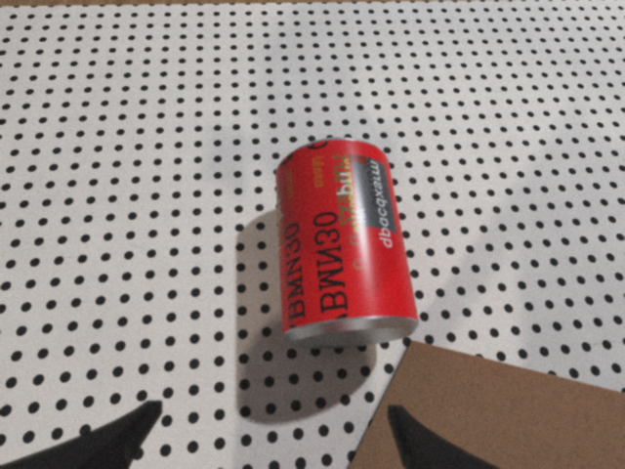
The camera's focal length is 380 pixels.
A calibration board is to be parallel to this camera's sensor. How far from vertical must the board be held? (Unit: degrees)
about 66°

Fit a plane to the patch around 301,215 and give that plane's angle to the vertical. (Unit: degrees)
about 49°

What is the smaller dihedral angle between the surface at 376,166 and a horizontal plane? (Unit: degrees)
about 35°

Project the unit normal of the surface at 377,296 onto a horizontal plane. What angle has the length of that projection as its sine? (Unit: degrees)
about 13°

